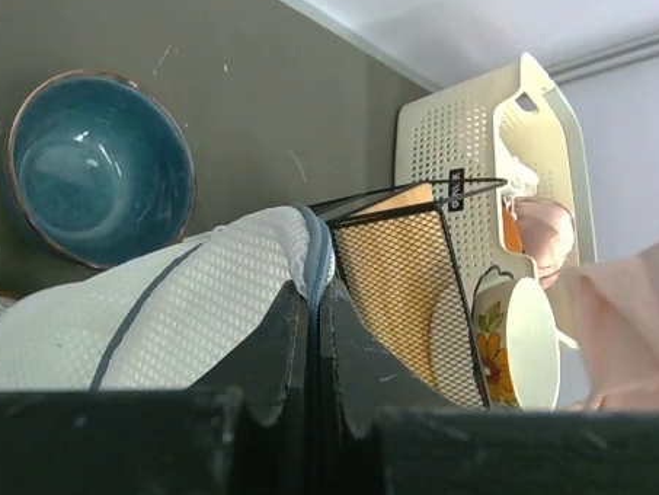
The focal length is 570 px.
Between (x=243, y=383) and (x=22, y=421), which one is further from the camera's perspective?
(x=243, y=383)

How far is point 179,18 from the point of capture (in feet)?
1.747

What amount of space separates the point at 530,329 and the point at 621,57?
642 mm

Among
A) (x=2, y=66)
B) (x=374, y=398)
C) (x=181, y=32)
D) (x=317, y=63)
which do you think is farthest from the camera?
(x=317, y=63)

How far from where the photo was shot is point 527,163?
92.2cm

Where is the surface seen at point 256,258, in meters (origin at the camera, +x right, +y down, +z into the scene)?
(-0.023, 0.003, 0.176)

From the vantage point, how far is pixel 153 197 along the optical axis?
439 mm

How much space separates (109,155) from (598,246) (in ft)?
2.517

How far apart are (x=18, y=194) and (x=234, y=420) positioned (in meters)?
0.346

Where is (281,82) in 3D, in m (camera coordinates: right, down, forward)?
(-0.055, -0.189, 0.642)

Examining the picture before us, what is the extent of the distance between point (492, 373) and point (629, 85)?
0.685 metres

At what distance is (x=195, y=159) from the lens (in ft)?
1.727

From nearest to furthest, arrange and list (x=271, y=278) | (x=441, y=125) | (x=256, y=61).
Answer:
(x=271, y=278) → (x=256, y=61) → (x=441, y=125)

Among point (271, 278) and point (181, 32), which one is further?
point (181, 32)

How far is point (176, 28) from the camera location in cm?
52.8

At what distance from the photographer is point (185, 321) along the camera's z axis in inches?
7.27

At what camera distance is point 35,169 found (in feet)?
1.295

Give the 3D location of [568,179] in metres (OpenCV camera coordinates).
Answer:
(0.372, -0.106, 0.891)

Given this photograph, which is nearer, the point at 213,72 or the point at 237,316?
the point at 237,316

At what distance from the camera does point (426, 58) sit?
898 mm

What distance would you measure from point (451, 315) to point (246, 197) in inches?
9.39

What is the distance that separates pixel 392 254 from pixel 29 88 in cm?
30.2

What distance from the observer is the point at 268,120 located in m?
0.614
